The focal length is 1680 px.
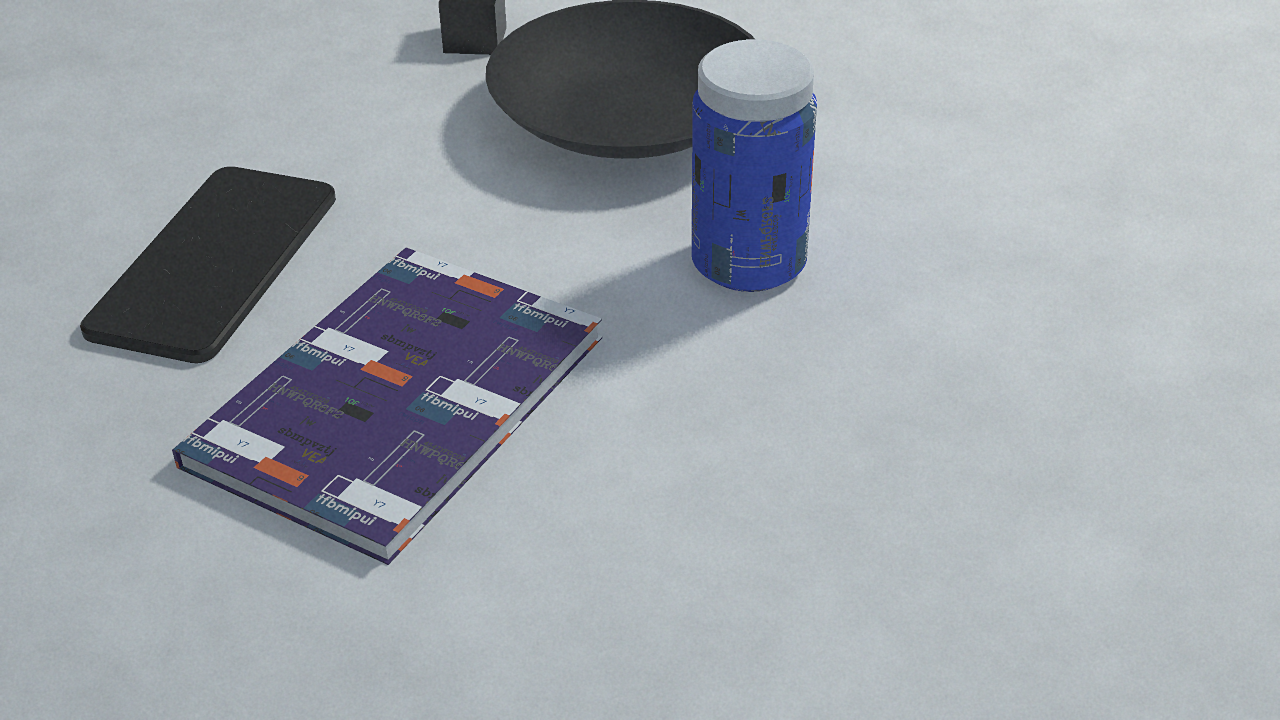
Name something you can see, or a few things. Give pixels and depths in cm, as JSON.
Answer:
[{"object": "jar", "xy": [752, 164], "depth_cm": 82.3}, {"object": "cube", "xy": [472, 25], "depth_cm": 106.0}]

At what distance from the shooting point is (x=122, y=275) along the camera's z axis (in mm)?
886

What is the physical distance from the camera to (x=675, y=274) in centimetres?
89.4

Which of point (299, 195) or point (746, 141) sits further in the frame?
point (299, 195)

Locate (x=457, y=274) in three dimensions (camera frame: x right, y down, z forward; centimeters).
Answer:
(-9.5, -4.5, 87.5)

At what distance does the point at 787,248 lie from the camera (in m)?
0.86

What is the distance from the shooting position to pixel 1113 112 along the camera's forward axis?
101.1 centimetres

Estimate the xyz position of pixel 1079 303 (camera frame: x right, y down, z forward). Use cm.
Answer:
(22.8, -2.9, 87.1)

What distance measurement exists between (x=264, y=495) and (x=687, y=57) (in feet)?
1.40

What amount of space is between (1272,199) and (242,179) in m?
0.58

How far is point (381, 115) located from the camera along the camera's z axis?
1019mm

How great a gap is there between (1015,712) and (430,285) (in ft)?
1.22

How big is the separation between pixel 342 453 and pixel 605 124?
31.4 cm

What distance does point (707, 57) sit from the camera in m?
0.83

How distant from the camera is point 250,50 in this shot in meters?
1.08

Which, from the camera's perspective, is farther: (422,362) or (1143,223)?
(1143,223)

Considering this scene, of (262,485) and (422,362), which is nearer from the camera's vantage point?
(262,485)

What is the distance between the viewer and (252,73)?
3.472 ft
